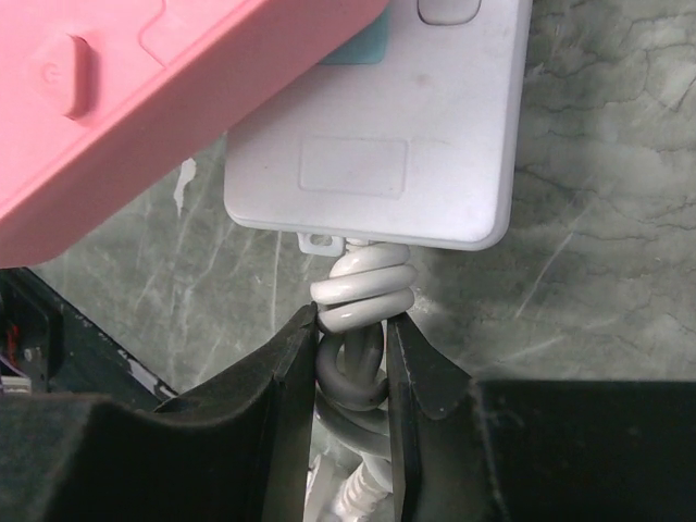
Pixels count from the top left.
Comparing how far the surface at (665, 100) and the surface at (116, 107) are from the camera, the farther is the surface at (665, 100).
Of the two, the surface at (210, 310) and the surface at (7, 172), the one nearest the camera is the surface at (7, 172).
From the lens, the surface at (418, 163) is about 0.117 m away.
